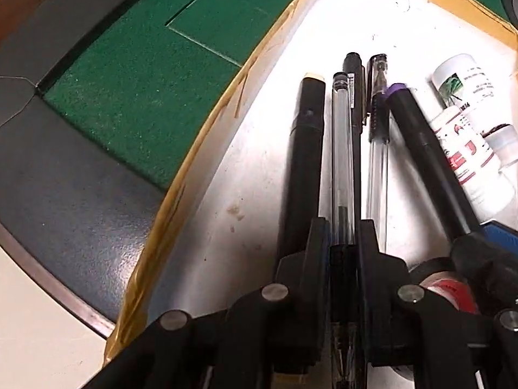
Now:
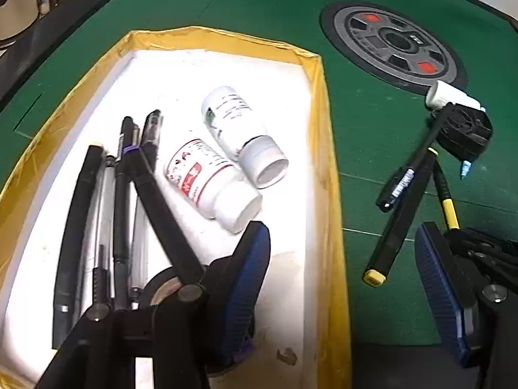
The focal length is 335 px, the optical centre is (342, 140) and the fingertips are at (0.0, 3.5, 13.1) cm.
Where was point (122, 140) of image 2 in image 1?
[352, 82]
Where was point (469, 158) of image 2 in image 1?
out of view
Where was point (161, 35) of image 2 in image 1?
out of view
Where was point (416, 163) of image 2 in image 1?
out of view
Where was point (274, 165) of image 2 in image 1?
[513, 159]
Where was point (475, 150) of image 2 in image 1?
out of view
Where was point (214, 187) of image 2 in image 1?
[483, 175]
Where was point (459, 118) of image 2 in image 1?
out of view
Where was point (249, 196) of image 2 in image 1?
[507, 191]
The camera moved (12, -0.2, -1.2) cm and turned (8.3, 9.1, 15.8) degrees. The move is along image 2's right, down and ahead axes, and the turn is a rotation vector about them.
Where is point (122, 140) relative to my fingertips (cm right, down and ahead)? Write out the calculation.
Match in image 1: (352, 82)
Lens distortion: too large to triangulate
Estimated depth ~ 19.2 cm
Right of the camera ~ -15.0 cm
Down from the camera ~ 0.0 cm
From the fingertips = (right, down, depth) - fingertips = (-15.0, 0.0, 19.2) - (0.0, 3.5, 13.1) = (-15.0, -3.5, 6.1) cm
Between the fingers? no
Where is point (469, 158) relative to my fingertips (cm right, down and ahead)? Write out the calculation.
Match in image 1: out of view, so can't triangulate
Estimated depth ~ 31.0 cm
Right of the camera ~ 12.4 cm
Down from the camera ~ 1.8 cm
From the fingertips = (right, down, depth) - fingertips = (12.4, 1.8, 31.0) - (0.0, 3.5, 13.1) = (12.4, -1.7, 17.9) cm
Between the fingers? no
